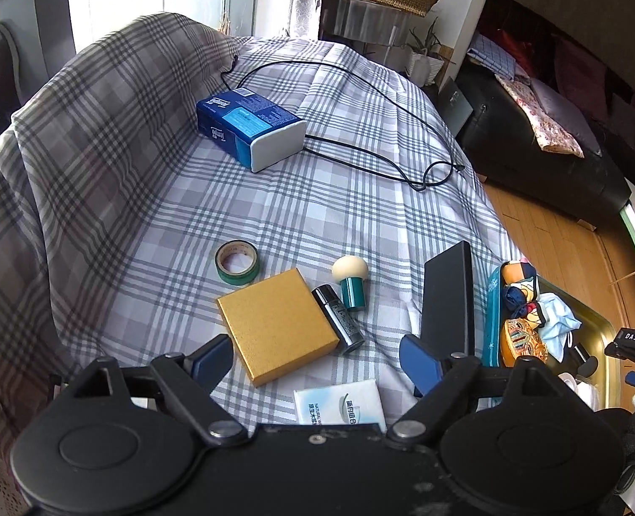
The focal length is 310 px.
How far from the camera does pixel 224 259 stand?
340 millimetres

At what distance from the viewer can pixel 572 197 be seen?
1.06m

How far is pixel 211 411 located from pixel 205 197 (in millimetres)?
371

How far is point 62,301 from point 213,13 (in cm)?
143.0

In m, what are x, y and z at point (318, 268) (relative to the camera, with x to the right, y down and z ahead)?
(0.001, 0.012, 0.354)

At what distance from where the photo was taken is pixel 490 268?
1.381 feet

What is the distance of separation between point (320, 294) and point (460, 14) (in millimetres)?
1295

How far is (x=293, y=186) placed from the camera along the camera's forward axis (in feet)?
1.38

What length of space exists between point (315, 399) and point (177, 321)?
160 millimetres

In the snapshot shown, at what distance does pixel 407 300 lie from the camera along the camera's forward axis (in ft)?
1.13

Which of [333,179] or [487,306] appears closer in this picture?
[487,306]

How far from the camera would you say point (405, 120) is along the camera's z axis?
0.58 metres

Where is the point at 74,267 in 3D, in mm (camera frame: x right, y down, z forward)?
(-241, 9, 243)

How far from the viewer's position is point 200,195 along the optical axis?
15.58 inches

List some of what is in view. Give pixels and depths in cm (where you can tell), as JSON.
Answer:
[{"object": "gold box", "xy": [275, 324], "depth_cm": 27.4}, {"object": "cable", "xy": [373, 172]}]

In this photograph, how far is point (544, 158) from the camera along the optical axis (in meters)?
0.95

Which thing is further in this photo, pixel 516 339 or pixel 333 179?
pixel 333 179

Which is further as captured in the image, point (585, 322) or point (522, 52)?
point (522, 52)
